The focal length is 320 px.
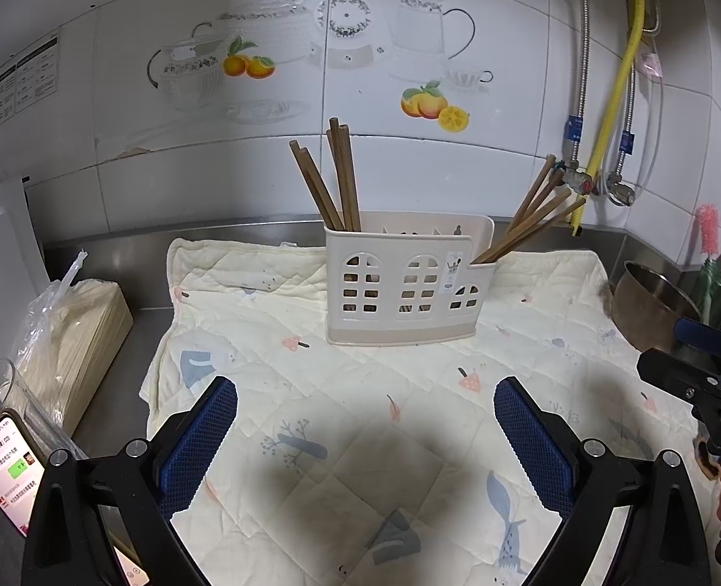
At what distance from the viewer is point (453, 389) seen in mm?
320

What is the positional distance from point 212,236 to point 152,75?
0.240 m

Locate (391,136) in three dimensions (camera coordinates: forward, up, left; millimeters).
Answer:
(382, 203, -40)

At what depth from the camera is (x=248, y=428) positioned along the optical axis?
0.266m

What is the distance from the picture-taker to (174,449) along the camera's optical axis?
0.219 ft

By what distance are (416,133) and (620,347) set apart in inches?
17.39

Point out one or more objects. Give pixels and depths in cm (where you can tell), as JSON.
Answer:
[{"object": "holder", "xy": [407, 286], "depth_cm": 33.4}, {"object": "quilted mat", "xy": [341, 473], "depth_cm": 23.7}, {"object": "table", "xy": [138, 353], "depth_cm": 33.8}, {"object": "phone", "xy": [2, 468]}]

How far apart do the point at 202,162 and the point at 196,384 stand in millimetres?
271

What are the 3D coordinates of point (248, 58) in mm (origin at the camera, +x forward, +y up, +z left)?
(292, 280, 137)

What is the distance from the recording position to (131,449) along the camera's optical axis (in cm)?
6.2

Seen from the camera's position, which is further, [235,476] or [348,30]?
[348,30]

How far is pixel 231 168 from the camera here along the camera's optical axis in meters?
0.366

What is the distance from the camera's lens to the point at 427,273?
32.7 centimetres

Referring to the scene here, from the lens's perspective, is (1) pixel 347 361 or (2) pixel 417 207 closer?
(1) pixel 347 361

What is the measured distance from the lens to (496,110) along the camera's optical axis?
374 mm

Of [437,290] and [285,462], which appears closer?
[285,462]

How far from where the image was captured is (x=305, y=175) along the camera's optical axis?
25.2cm

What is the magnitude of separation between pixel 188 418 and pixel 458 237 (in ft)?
0.932
